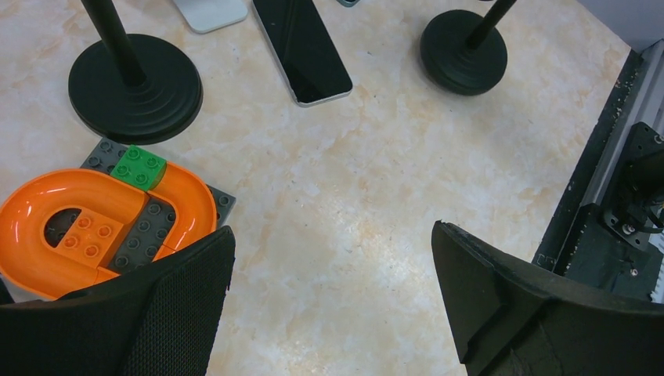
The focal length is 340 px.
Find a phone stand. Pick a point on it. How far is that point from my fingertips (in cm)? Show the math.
Where the fingertips would meet: pixel (337, 232), depth ≈ 14.9 cm
Phone stand: pixel (135, 80), depth ≈ 30.0 cm
Forward = object depth - fingertip depth = 30.0 - 14.9 = 15.1 cm
Right of the fingertips ≈ -18.1 cm
Down from the fingertips ≈ -11.6 cm
Distance = √(forward² + right² + down²) = √(15.1² + (-18.1)² + (-11.6)²) = 26.3 cm
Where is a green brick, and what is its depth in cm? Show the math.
Pixel: (139, 168)
Opposite edges: (120, 159), (161, 178)
Size in the image = √((161 - 120)² + (178 - 159)²) = 45 px
Physical size ≈ 3.5 cm
Depth = focal length × physical size / size in the image = 340 × 3.5 / 45 = 26.4 cm
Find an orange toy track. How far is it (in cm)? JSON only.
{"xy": [54, 270], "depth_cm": 24.5}
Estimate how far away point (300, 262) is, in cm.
32.0
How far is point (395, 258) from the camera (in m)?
0.346
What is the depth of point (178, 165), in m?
0.316
